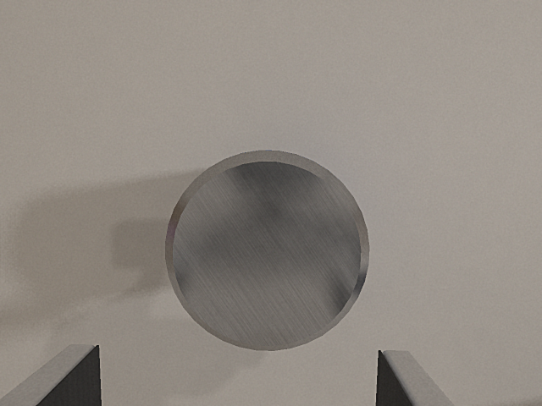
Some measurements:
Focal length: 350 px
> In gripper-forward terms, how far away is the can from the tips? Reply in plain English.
2.4 centimetres ahead.
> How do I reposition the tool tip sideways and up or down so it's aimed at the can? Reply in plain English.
You'd go 0.8 centimetres to the right and 3.2 centimetres up.
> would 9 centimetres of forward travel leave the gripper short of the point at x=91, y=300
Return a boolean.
True
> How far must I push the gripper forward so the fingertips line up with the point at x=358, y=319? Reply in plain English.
13.3 centimetres in the pointing direction.
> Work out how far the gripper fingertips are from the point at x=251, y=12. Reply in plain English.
The gap is 20.9 centimetres.
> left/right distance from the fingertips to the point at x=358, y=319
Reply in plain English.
That's 6.7 centimetres to the right.
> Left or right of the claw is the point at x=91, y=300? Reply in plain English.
Left for the point at x=91, y=300.
